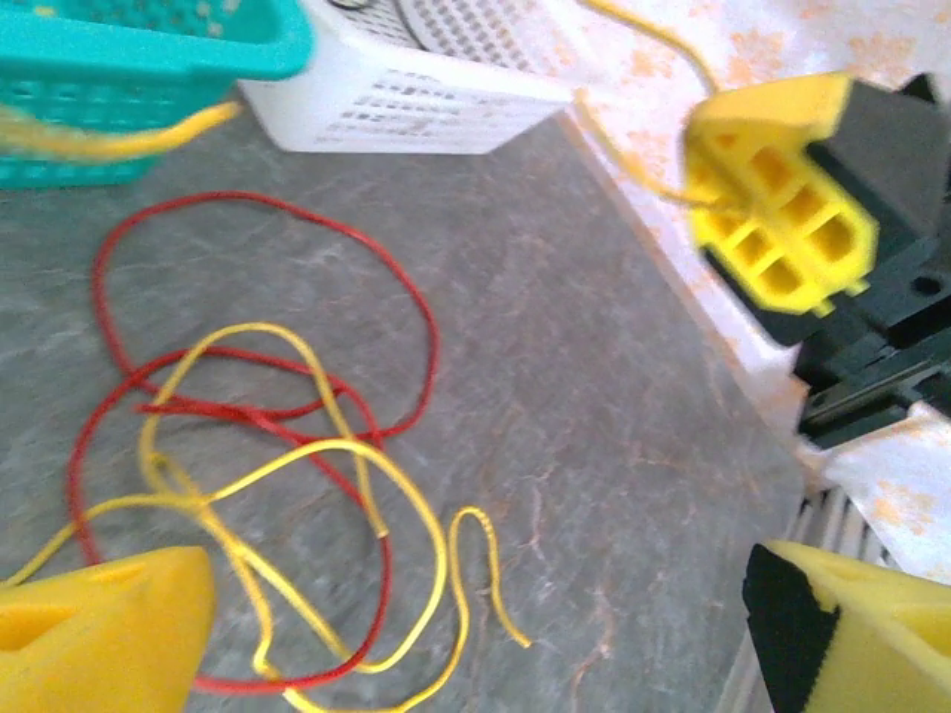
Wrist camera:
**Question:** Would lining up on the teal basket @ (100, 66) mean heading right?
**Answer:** No

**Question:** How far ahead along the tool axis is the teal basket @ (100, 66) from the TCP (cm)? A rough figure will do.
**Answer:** 11 cm in the pointing direction.

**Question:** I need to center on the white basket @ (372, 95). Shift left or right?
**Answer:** Pretty sure it's left.

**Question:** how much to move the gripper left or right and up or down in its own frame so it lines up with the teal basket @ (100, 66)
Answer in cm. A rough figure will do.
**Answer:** The in-plane displacement from the gripper axis to the teal basket @ (100, 66) amounts to 10 cm left and 7 cm up.

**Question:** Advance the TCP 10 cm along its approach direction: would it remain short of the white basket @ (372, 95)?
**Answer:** Yes

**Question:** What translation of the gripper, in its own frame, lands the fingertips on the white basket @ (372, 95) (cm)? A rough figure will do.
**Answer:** Move the gripper 5 cm left, 6 cm up and 25 cm forward.

